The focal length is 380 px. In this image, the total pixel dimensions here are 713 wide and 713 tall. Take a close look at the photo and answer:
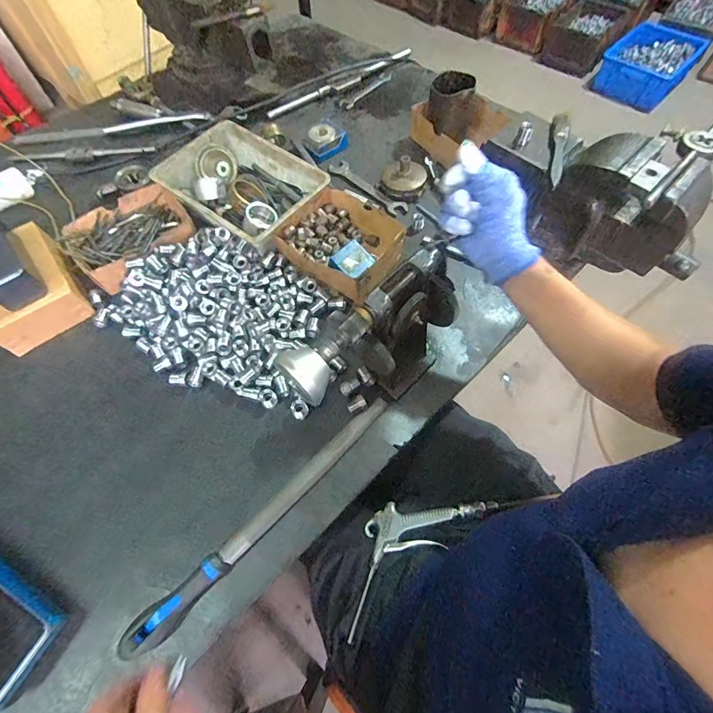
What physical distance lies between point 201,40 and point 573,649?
1.170 m

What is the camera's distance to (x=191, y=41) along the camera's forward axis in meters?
0.802

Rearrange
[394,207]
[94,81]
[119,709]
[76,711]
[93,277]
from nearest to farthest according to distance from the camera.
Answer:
[119,709]
[76,711]
[93,277]
[394,207]
[94,81]

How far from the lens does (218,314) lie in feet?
1.735

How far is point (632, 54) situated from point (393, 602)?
2.541m

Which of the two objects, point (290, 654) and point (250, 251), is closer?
point (250, 251)

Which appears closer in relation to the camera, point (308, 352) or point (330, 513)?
point (308, 352)

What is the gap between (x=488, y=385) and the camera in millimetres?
1192

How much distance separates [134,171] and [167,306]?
0.321 meters

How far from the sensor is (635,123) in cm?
200.9

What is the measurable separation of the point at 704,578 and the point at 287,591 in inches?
35.82

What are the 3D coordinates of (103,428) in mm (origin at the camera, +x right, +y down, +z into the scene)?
(-323, 92, 491)

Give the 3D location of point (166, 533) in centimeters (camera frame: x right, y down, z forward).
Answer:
(-21.5, 20.0, 43.4)

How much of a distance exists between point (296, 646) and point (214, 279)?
83.7 centimetres

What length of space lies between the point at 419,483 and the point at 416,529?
0.200 feet

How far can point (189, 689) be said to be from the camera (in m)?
0.789

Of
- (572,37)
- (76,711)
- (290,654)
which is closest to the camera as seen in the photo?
(76,711)

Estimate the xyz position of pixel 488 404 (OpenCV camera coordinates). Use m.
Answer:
(0.409, 0.149, 1.187)

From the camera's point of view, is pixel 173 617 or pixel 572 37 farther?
pixel 572 37

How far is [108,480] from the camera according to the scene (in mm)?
461

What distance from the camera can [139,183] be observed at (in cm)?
68.5

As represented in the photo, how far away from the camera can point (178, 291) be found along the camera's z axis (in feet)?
1.762

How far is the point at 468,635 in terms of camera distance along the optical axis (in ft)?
1.401
